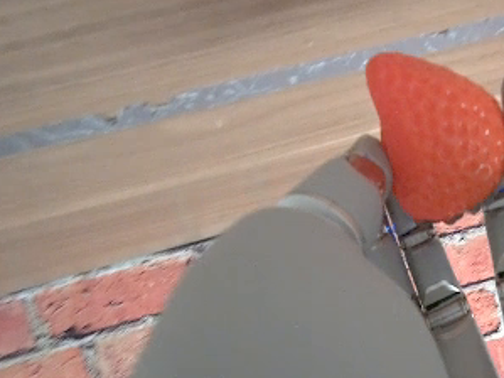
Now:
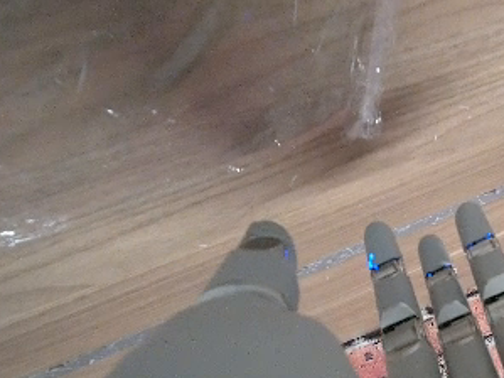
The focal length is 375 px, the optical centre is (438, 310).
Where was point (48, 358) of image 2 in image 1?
out of view
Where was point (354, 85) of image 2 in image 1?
out of view
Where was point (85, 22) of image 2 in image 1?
out of view
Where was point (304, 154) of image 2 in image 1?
out of view
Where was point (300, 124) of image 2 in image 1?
out of view
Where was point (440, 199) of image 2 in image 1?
[369, 29]
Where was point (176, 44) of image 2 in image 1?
out of view
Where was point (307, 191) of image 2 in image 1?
out of view
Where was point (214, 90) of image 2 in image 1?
out of view
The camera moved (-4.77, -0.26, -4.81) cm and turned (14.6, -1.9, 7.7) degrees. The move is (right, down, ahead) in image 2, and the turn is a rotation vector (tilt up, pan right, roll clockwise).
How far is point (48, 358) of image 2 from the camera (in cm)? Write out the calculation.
Same point in image 1: out of view, so can't triangulate
Estimated depth: about 24.6 cm
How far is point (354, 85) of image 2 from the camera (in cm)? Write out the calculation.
Same point in image 1: out of view, so can't triangulate
Estimated depth: about 16.1 cm
